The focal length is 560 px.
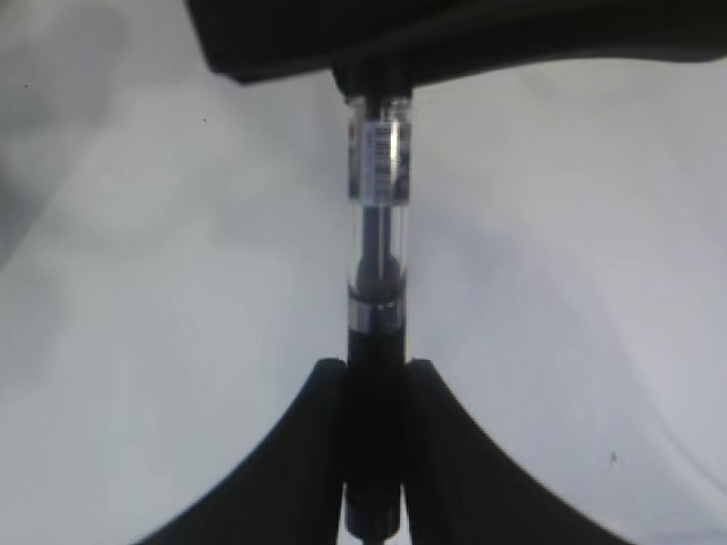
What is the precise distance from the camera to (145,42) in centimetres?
31.4

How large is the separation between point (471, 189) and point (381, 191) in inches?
11.43

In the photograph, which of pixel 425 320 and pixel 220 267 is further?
pixel 425 320

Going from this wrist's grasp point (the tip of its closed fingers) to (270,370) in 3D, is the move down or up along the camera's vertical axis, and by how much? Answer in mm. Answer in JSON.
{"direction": "down", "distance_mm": 30}

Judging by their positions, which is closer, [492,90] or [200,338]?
[200,338]

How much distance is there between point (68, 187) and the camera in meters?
0.279

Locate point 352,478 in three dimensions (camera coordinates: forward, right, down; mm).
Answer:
(105, -2, 42)

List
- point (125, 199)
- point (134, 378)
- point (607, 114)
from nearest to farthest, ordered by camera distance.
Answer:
point (134, 378) → point (125, 199) → point (607, 114)

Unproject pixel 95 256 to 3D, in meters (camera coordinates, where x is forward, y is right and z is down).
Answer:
(0.276, -0.132, 0.001)

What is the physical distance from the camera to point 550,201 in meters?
0.402

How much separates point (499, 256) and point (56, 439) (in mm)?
270

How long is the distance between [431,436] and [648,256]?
395 mm

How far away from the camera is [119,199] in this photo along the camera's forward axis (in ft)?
0.942

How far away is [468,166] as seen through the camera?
0.382 meters

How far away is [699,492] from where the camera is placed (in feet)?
1.255

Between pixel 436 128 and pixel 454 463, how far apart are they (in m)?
0.323

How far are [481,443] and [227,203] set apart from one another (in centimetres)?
24.8

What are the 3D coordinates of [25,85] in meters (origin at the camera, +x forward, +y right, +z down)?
(0.284, -0.170, -0.085)

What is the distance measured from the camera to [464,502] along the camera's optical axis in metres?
0.069

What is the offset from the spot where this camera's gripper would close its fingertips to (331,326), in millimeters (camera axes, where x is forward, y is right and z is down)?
(193, -21, 9)

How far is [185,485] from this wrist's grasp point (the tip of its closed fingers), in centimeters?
18.5

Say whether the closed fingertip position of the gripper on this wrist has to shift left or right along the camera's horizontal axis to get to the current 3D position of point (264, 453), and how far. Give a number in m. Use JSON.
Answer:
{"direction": "left", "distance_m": 0.017}

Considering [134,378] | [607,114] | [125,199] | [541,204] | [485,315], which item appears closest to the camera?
[134,378]

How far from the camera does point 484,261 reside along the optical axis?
0.366 metres

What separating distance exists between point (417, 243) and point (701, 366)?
24.2 cm

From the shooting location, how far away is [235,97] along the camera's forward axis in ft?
1.072
